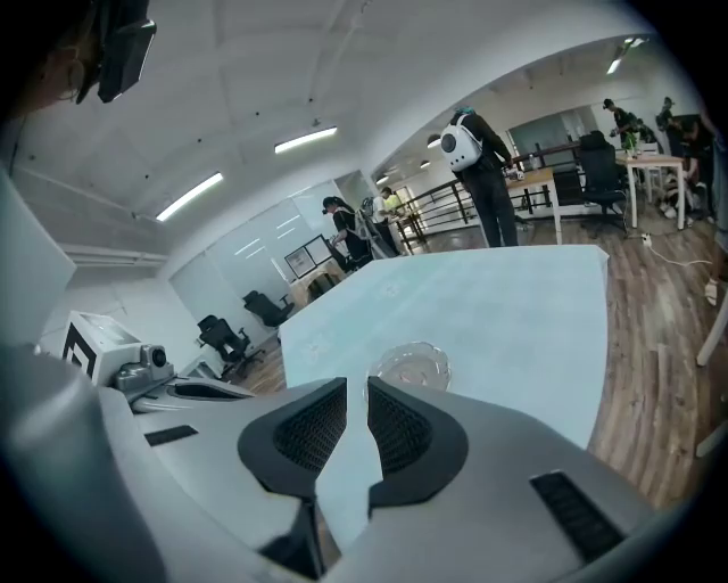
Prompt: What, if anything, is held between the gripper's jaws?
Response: Nothing

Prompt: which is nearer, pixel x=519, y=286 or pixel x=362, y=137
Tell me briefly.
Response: Pixel x=519, y=286 is closer.

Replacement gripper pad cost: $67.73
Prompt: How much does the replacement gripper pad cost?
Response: The replacement gripper pad costs $67.73.

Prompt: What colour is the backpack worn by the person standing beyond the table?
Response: The backpack is mostly white.

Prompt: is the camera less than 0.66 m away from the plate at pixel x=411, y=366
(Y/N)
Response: Y

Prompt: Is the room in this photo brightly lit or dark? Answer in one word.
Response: Bright

